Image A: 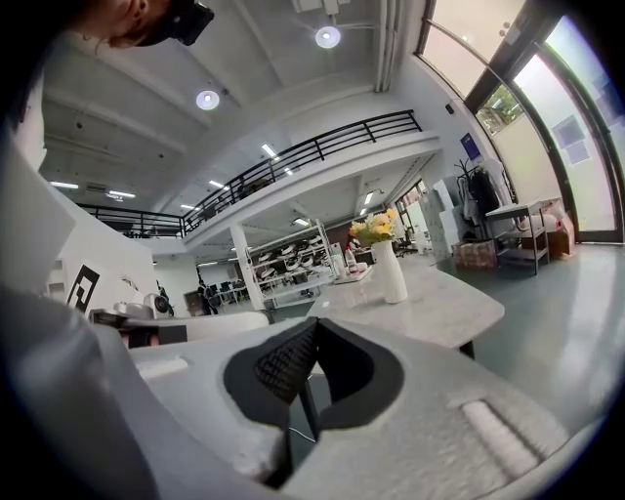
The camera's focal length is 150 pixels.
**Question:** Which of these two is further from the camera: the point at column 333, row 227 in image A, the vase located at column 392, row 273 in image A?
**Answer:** The point at column 333, row 227 in image A.

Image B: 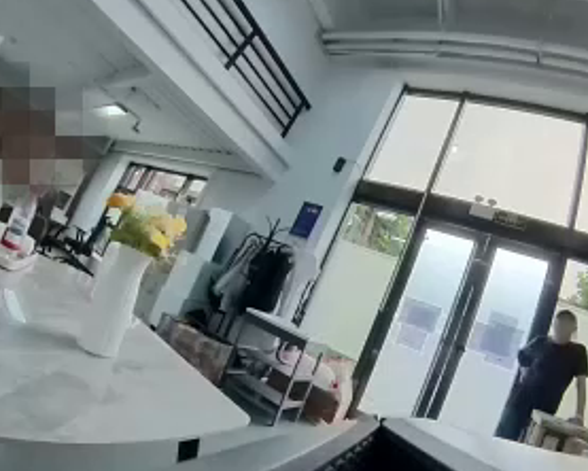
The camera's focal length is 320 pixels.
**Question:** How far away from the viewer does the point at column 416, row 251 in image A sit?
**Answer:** 5.76m.

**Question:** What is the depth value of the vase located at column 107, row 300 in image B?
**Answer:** 0.67m.

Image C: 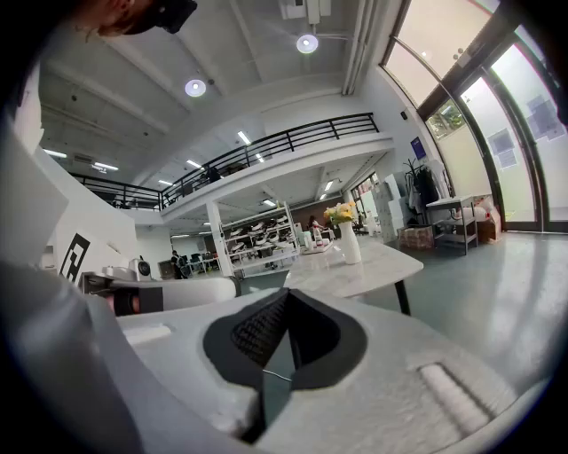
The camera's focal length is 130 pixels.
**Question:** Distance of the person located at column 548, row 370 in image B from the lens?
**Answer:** 1.78m.

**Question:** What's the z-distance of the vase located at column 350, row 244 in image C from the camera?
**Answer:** 0.71m.

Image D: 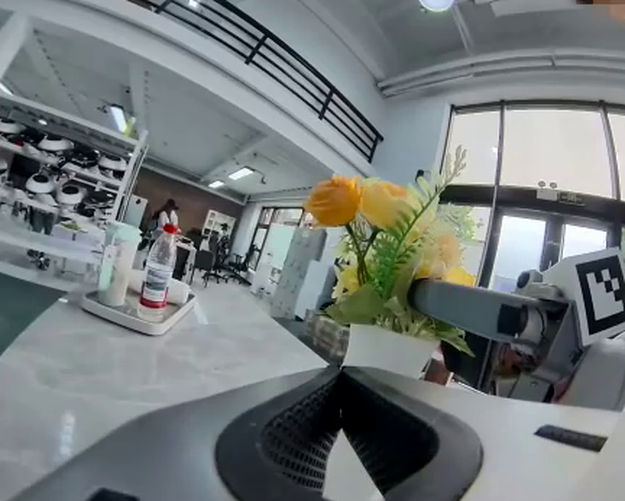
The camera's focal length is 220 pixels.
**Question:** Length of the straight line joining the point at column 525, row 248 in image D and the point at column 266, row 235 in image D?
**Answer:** 6.05m.

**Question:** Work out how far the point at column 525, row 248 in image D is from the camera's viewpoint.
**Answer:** 2.04m.

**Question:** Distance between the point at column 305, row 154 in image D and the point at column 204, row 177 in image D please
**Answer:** 4.37m.

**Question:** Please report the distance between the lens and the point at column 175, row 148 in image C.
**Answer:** 4.04m.

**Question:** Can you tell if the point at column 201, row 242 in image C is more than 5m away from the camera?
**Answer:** Yes.

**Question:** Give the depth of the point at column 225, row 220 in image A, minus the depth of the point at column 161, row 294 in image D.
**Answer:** 3.23m.

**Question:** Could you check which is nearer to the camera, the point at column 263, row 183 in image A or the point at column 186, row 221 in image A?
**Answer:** The point at column 263, row 183 in image A.

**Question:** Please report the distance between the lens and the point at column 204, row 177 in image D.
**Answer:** 6.05m.

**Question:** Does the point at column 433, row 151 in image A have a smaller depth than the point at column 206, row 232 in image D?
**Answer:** Yes.

